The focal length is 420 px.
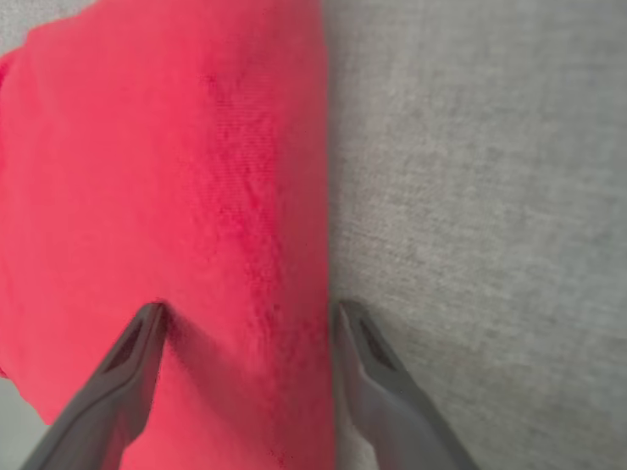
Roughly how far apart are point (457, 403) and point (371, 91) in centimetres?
6.9

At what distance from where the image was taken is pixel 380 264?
0.10m

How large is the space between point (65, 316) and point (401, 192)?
125mm

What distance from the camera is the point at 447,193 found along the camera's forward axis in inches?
3.50

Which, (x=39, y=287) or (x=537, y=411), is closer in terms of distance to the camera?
(x=537, y=411)

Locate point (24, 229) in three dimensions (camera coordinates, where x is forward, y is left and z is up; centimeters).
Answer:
(14.7, 11.2, 0.2)

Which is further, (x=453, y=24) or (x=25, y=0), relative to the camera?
(x=25, y=0)

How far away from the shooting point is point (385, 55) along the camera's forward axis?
92 mm

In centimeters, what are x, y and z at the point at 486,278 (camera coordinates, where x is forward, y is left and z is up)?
(8.7, -3.3, -0.8)

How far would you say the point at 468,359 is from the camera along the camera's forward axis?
0.09 m

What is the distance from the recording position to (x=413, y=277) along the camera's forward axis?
0.309 ft

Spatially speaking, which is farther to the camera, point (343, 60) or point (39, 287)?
point (39, 287)

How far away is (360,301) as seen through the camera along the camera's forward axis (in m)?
0.10

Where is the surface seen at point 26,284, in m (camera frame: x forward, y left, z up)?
(0.153, 0.116, -0.020)

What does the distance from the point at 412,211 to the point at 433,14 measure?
0.128ft

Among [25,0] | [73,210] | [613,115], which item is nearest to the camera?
[613,115]

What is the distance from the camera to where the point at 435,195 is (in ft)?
0.29

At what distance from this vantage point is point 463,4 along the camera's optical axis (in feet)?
0.28

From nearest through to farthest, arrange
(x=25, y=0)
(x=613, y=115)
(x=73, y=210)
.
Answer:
(x=613, y=115), (x=73, y=210), (x=25, y=0)

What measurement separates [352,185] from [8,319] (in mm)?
171

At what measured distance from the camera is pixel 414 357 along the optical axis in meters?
0.10

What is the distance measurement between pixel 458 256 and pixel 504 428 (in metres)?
0.04

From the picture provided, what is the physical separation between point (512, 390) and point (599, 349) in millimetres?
17
